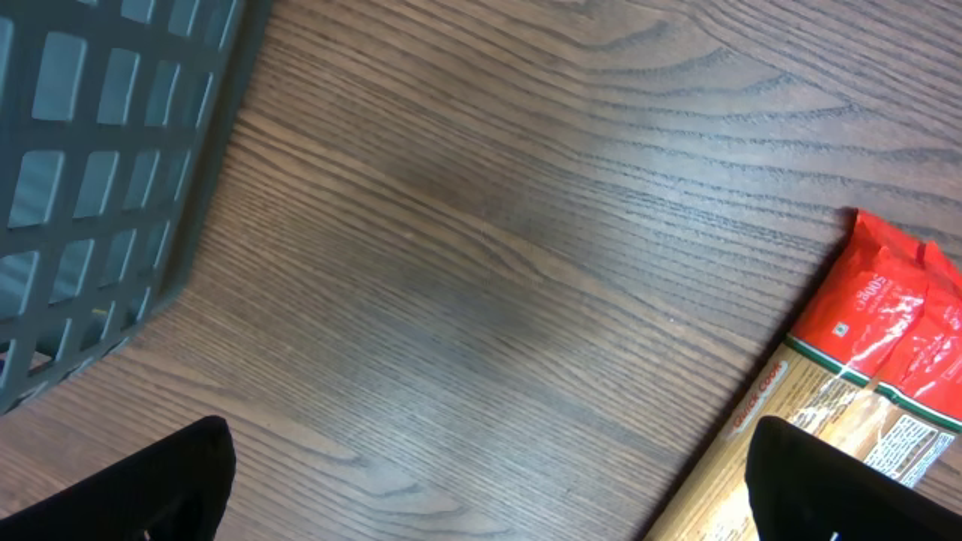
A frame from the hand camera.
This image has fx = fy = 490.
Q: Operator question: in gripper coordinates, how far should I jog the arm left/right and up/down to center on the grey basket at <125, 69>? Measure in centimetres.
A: left by 12.2cm, up by 6.2cm
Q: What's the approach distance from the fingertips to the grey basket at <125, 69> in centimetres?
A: approximately 10.8cm
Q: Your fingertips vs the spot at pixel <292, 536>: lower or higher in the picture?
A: higher
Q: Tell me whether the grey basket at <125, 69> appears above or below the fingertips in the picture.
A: above
